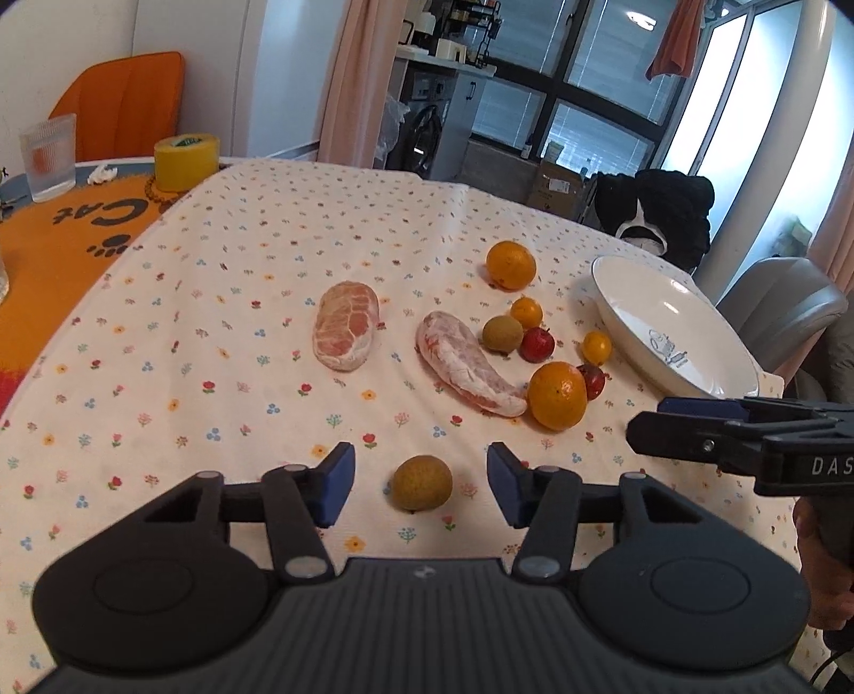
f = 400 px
I'd like to know the width of the small brownish-yellow round fruit.
A: 5.9 centimeters
B: 3.0 centimeters
Answer:
B
Checking: how far is the curved peeled pomelo wedge from my camera right now?
A: 23.0 centimeters
B: 13.4 centimeters
C: 39.4 centimeters
Answer:
A
At what distance from the camera does the cream floral tablecloth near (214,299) appear?
A: 23.0 centimeters
B: 13.0 centimeters
C: 7.4 centimeters
Answer:
A
Tell me how far into the scene the small brownish-yellow round fruit sits, measured from the camera.
A: 16.8 centimeters
B: 36.6 centimeters
C: 79.5 centimeters
D: 7.7 centimeters
Answer:
A
